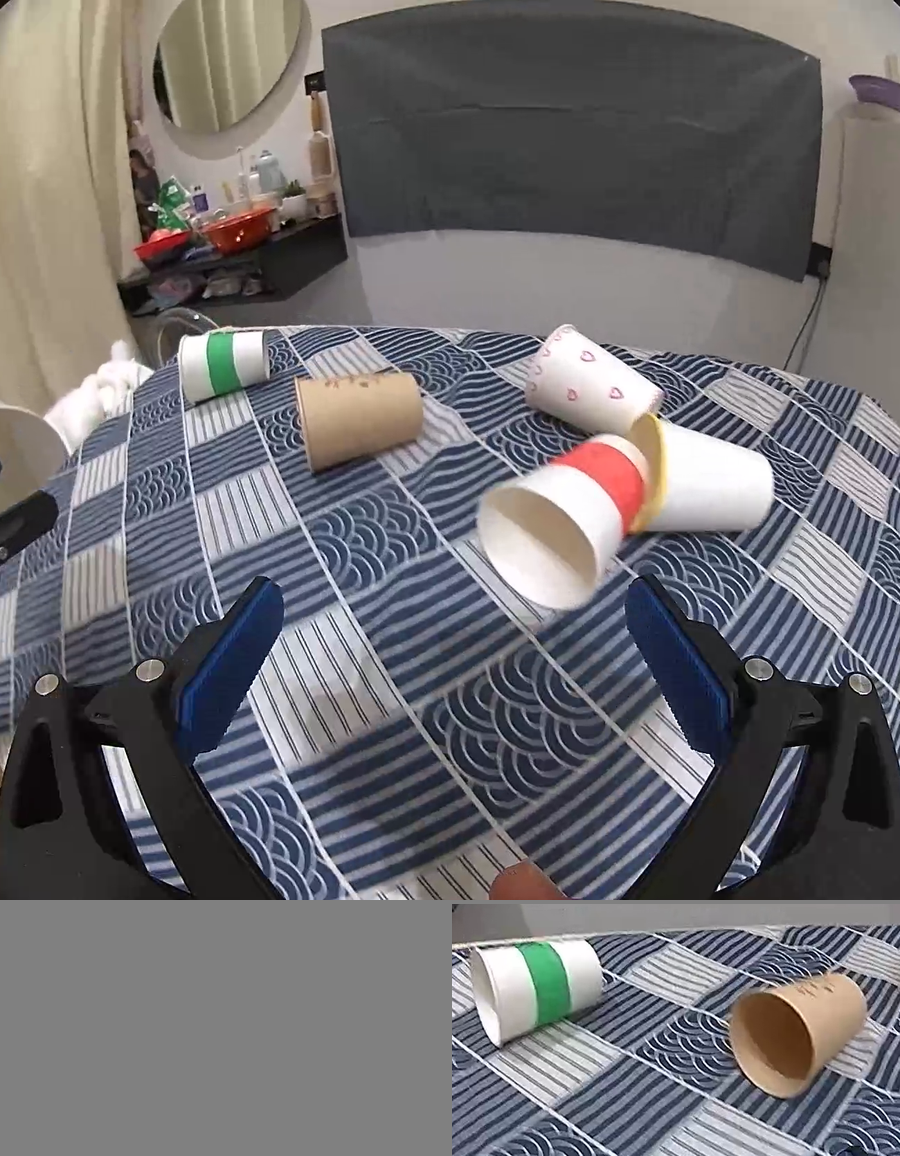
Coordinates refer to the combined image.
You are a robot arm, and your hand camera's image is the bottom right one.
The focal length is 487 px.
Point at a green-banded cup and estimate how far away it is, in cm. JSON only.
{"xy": [535, 990], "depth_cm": 34.3}
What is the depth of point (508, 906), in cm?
110.4
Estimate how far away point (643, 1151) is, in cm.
27.6
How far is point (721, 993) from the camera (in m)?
0.405
